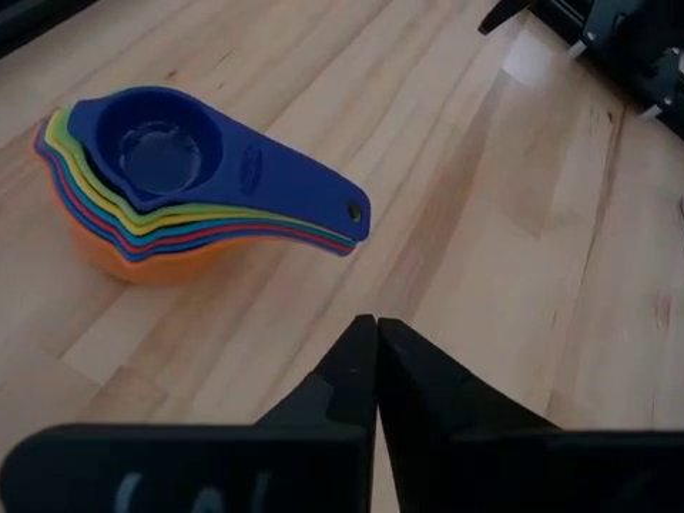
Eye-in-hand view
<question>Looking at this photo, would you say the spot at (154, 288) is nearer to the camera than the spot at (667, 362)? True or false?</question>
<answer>True.</answer>
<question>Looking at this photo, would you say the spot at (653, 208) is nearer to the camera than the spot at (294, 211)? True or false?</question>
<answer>False.</answer>
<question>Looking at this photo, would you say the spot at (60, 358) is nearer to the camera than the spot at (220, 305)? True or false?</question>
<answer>True.</answer>
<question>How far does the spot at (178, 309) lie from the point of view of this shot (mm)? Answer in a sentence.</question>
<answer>It's 235 mm away.</answer>
